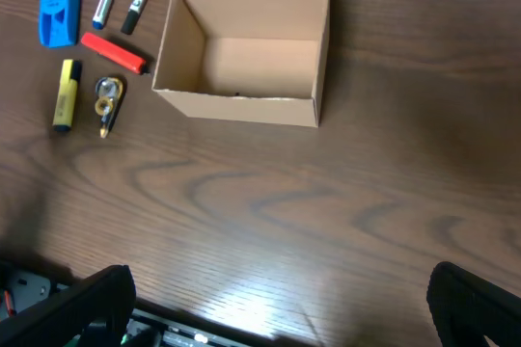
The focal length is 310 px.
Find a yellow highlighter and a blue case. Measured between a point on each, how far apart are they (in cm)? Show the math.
Yellow highlighter: pixel (71, 66), depth ≈ 48.7 cm
Blue case: pixel (59, 14), depth ≈ 50.2 cm
Offset across the image ≈ 9.3 cm
Depth offset = 50.2 − 48.7 = 1.5 cm
Total distance = √(offset across the image² + depth offset²) = √(9.3² + 1.5²) = 9.4 cm
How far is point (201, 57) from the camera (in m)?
0.470
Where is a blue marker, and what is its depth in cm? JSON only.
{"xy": [99, 18], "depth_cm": 49.7}
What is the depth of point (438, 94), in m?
0.406
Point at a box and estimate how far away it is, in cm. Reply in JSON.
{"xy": [240, 64], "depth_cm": 45.8}
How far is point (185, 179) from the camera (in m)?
0.442
